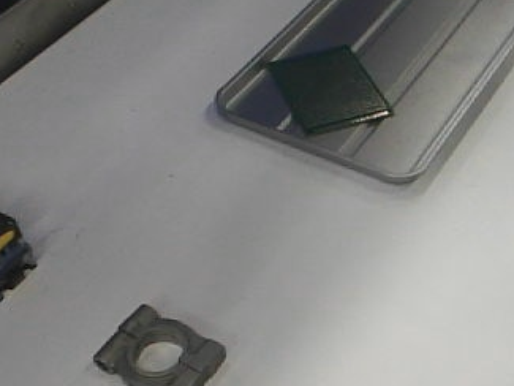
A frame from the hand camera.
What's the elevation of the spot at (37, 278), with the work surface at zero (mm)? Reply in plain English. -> It's 0 millimetres up.
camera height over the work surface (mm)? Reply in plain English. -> The camera is at 316 millimetres.
